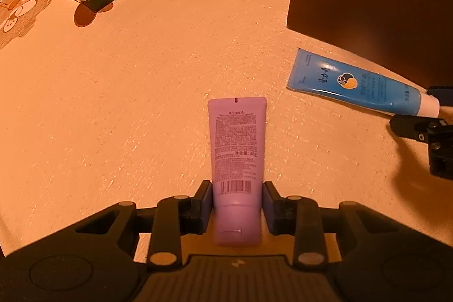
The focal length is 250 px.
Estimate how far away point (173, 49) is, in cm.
22.4
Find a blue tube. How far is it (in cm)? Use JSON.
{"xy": [321, 75], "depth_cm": 20.2}
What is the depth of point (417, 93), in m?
0.174
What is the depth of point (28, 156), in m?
0.176
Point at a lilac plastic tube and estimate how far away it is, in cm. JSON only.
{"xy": [236, 120], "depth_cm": 16.7}
